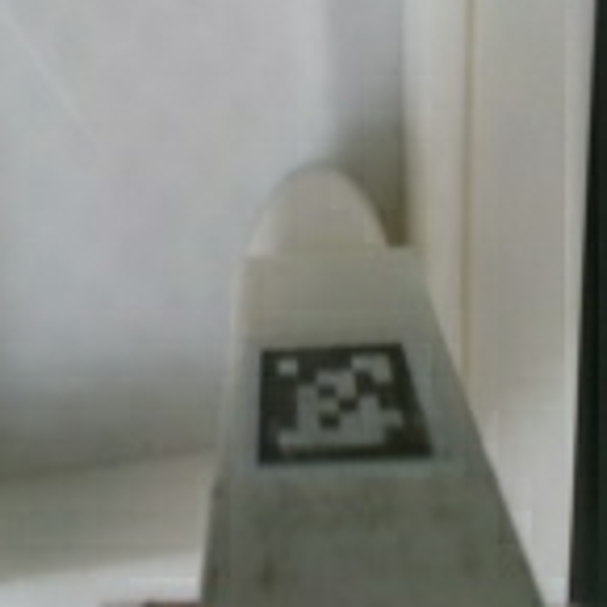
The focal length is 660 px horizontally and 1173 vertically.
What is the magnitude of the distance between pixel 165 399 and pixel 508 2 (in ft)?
0.279

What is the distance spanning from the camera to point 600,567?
0.541 feet

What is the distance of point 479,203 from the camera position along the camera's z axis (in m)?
0.118

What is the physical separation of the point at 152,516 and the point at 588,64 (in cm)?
9.5

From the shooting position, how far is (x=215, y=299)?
0.472 ft

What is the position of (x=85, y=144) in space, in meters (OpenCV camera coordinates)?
(-0.045, -0.018, 0.137)

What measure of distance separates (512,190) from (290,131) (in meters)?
0.046

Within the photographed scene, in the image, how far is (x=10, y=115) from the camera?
13.5 cm

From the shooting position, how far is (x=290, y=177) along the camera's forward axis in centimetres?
13.9

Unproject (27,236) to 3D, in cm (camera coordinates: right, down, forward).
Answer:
(-5.8, -0.8, 14.0)

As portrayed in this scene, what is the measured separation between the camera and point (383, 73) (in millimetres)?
137

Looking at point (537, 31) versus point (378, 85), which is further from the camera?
point (378, 85)

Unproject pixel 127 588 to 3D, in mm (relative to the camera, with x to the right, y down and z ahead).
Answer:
(-34, 31, 128)

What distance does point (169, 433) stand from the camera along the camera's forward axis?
0.488 ft

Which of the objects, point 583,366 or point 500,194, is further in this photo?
point 583,366

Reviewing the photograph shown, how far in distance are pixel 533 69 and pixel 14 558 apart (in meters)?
0.111

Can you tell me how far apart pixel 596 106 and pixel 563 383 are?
40mm

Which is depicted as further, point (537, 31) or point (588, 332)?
point (588, 332)

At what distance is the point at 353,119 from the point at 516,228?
3.7 centimetres

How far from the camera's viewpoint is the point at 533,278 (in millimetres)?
121

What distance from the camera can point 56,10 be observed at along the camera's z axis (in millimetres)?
132
